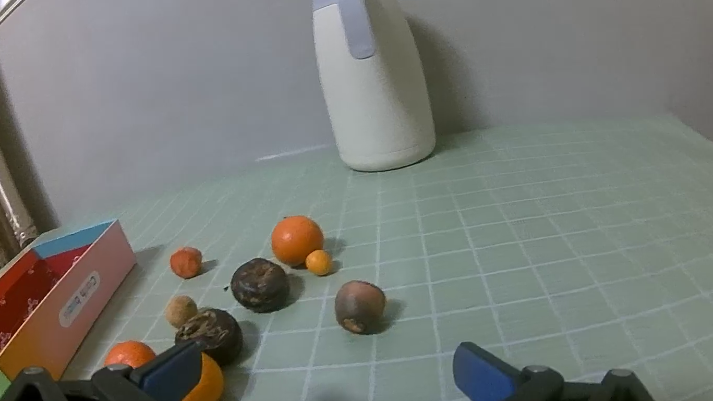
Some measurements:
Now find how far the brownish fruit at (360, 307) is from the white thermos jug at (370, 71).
It comes to 296 millimeters.

